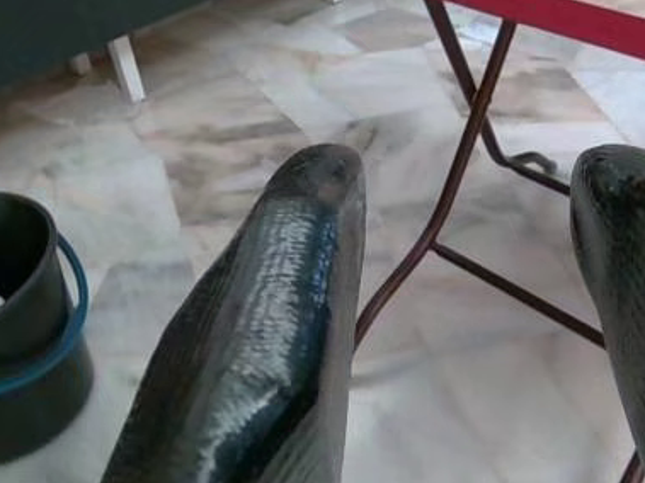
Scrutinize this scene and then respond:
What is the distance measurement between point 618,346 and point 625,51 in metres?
0.228

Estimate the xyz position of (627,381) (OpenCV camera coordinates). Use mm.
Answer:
(36, 17, 81)

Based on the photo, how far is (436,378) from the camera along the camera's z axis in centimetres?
101.7

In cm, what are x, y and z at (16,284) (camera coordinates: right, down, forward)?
(-45.4, 6.1, 107.3)

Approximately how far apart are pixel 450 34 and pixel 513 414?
0.522 m

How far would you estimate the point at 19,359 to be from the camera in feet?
2.936

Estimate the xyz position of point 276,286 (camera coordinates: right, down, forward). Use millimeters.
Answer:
(-4, 4, 63)

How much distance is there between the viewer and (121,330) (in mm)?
1146

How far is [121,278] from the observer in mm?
1236

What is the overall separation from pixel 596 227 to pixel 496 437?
3.000 feet

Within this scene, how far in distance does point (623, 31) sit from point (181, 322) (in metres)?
0.262

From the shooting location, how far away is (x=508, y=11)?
0.305m

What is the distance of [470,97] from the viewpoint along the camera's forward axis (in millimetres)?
946

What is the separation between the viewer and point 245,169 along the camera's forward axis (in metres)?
1.426

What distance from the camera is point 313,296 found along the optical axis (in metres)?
0.063

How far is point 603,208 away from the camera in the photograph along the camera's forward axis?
0.081 meters
